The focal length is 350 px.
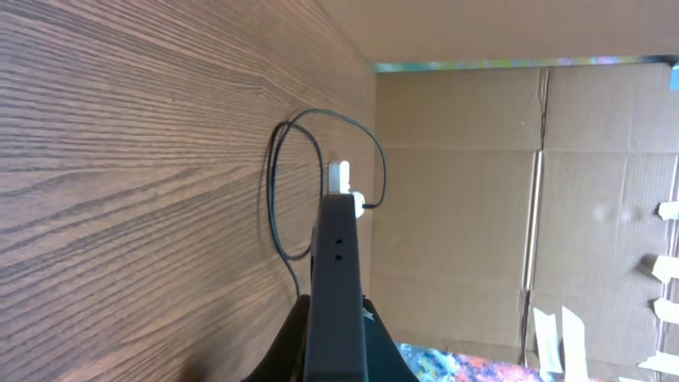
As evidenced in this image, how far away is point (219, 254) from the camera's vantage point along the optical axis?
341 mm

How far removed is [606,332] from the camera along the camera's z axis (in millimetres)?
874

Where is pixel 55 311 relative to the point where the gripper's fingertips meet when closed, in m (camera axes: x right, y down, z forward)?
(-0.164, 0.036, 0.102)

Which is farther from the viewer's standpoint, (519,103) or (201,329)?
(519,103)

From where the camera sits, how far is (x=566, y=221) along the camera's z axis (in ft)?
2.88

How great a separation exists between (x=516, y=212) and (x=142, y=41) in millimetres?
919

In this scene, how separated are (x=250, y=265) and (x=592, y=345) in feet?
3.14

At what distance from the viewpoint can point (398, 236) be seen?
1023mm

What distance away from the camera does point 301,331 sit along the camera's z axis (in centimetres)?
7.2

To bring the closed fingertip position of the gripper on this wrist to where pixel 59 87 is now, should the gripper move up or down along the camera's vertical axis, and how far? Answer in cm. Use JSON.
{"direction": "up", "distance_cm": 9.3}

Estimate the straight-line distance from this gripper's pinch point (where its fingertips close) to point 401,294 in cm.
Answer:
100.1

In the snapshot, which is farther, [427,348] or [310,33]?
[427,348]

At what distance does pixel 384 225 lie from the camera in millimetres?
1033

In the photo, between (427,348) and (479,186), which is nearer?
(479,186)

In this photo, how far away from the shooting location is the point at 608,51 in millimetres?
751

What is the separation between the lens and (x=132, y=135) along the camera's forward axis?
0.788 feet

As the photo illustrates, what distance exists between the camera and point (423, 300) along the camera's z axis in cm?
101.9

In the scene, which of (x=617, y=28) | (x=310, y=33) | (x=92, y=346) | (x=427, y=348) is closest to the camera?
(x=92, y=346)

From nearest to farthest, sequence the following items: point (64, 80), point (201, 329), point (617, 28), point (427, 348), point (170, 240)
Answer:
point (64, 80)
point (170, 240)
point (201, 329)
point (617, 28)
point (427, 348)

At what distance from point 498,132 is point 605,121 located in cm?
24.1

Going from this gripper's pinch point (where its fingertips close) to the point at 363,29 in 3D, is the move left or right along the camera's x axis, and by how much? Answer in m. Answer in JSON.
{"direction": "right", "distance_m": 0.046}

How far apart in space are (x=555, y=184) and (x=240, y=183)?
83.1 cm

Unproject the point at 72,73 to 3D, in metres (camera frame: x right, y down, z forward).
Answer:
(-0.157, -0.069, 0.201)

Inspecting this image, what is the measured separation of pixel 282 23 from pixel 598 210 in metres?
0.87

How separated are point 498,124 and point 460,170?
5.93 inches

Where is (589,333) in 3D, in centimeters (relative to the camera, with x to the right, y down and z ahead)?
(64.7, 36.9, 88.7)

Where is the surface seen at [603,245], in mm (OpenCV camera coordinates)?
(660, 135, 857)
